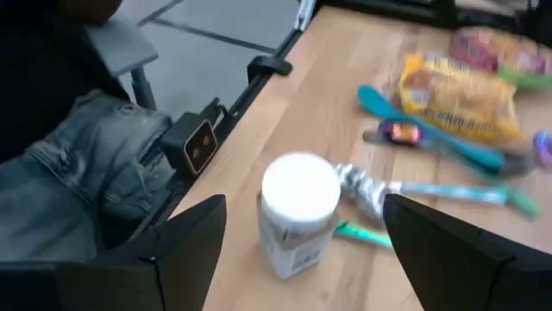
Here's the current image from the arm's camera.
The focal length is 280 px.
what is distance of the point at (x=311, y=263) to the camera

approx. 21.8cm

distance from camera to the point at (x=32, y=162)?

approx. 40.4cm

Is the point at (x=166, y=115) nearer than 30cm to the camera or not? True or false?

false

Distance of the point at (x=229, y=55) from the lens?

approx. 164.9cm

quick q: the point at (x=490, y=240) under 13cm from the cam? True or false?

true

